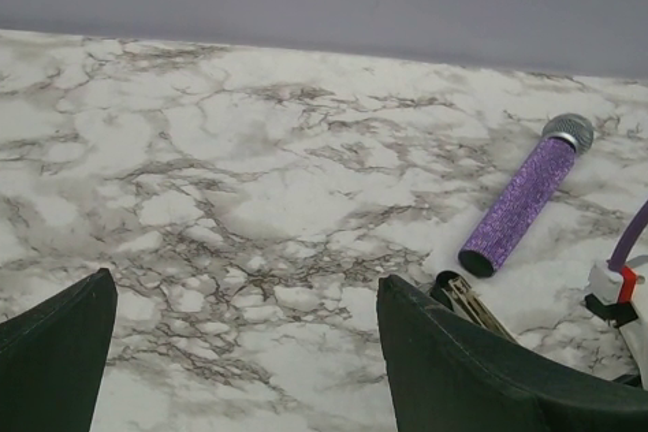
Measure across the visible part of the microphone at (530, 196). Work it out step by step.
Real size ≈ 4.0 cm
Edge pixels: (510, 182), (544, 207)
Size in pixels = √((544 - 510)² + (207 - 182)²) = 42 px
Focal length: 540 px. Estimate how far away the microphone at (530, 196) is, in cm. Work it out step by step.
Distance = focal length × real size / size in pixels = 540 × 4.0 / 42 = 51.4 cm
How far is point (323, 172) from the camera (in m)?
0.548
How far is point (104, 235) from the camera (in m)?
0.479
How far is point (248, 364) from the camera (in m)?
0.424
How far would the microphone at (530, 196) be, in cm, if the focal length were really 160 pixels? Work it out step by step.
Distance = focal length × real size / size in pixels = 160 × 4.0 / 42 = 15.2 cm
